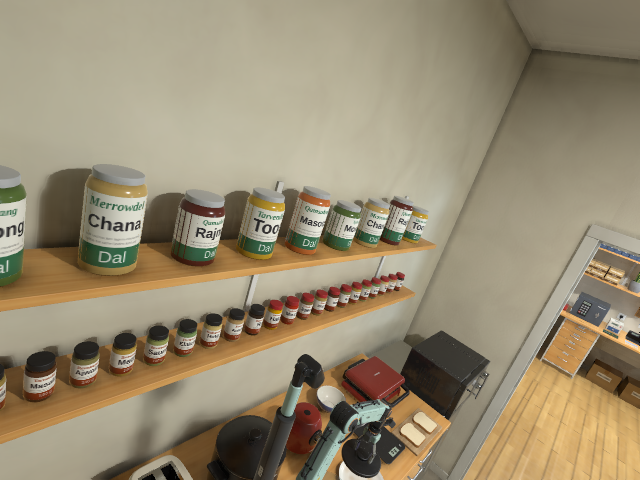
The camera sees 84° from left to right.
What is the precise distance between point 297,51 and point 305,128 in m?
0.23

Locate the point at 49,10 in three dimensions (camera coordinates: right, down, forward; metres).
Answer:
(-0.471, -0.400, 0.622)

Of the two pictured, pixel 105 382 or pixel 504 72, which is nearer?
pixel 105 382

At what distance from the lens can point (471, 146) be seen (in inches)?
86.48

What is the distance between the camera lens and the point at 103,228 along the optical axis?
2.272 ft

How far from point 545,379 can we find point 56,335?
5.48 metres

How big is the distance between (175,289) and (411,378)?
1636 millimetres

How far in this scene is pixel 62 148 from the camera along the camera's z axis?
2.361ft

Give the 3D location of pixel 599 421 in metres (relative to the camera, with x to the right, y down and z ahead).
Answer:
(3.235, 2.101, 4.132)

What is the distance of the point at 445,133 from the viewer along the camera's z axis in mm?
1878

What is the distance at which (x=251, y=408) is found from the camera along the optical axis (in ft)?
5.46

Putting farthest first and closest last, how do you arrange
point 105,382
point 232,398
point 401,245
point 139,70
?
point 401,245 > point 232,398 > point 105,382 > point 139,70

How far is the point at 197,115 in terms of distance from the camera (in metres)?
0.89

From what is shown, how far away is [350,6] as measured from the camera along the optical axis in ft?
3.55

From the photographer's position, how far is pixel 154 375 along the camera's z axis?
3.009 ft

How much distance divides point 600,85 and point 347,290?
1887 millimetres

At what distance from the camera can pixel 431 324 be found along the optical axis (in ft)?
8.95

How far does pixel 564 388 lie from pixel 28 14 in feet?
19.31

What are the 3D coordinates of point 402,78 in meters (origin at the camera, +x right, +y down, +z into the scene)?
(0.327, -0.640, 1.416)

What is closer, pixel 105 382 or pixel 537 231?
pixel 105 382

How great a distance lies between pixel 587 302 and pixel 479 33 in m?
4.69

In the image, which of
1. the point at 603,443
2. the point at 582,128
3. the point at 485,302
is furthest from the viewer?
the point at 603,443
